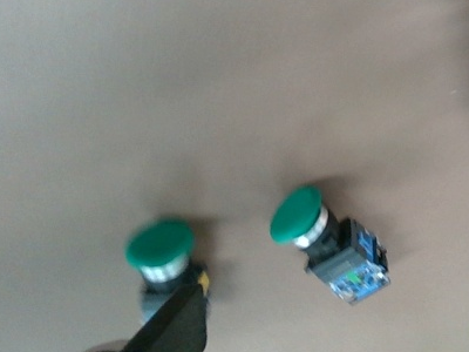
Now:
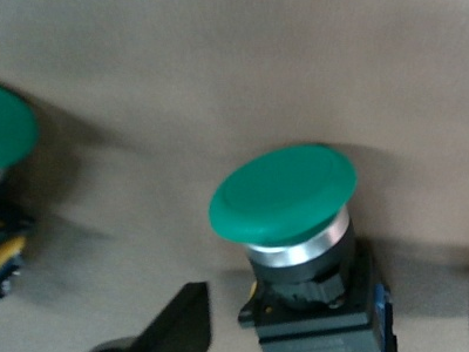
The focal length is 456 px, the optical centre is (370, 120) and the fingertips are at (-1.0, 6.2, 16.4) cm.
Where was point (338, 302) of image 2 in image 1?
[337, 247]
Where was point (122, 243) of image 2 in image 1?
[246, 259]
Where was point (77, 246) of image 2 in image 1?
[228, 268]
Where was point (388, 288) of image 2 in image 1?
[371, 231]
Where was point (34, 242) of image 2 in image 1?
[210, 274]
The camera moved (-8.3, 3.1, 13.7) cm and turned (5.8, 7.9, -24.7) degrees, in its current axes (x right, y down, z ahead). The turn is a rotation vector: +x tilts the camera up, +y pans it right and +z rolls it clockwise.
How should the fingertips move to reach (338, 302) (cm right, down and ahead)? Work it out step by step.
Match in image 1: (337, 247)
Lens distortion: small
With the camera's turn undone = (337, 247) rotated by (-5.8, -7.9, 24.7) degrees = (209, 260)
Shift in x = 209 − 338 = -129 px
Pixels from centre = 209 − 370 = -161 px
Depth = (focal length × move right − pixels from centre × move ahead) / shift = (456 × (-8.3) − (-161) × 13.7) / (-129) = (-3784.8 − (-2205.7)) / (-129) = -1579.1 / (-129) = 12.2 cm
Right of the camera = (x − centre x) × depth / focal length = (338 − 370) × 12.2 / 456 = -0.9 cm
Down from the camera = (y − centre y) × depth / focal length = (302 − 120) × 12.2 / 456 = 4.9 cm
Offset = (right, down, depth) − fingertips = (-0.9, 4.9, 12.2) − (-1.0, 6.2, 16.4) = (0.1, -1.3, -4.2) cm
Between the fingers? maybe
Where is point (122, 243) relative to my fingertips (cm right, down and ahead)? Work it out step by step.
Match in image 1: (246, 259)
Lens distortion: small
With the camera's turn undone = (246, 259) rotated by (-5.8, -7.9, 24.7) degrees = (109, 234)
Shift in x = 109 − 122 = -13 px
Pixels from centre = 109 − 370 = -261 px
Depth = (focal length × move right − pixels from centre × move ahead) / shift = (456 × (-8.3) − (-261) × 13.7) / (-13) = (-3784.8 − (-3575.7)) / (-13) = -209.1 / (-13) = 16.1 cm
Right of the camera = (x − centre x) × depth / focal length = (122 − 370) × 16.1 / 456 = -8.8 cm
Down from the camera = (y − centre y) × depth / focal length = (243 − 120) × 16.1 / 456 = 4.3 cm
Offset = (right, down, depth) − fingertips = (-8.8, 4.3, 16.1) − (-1.0, 6.2, 16.4) = (-7.8, -1.9, -0.3) cm
Between the fingers? no
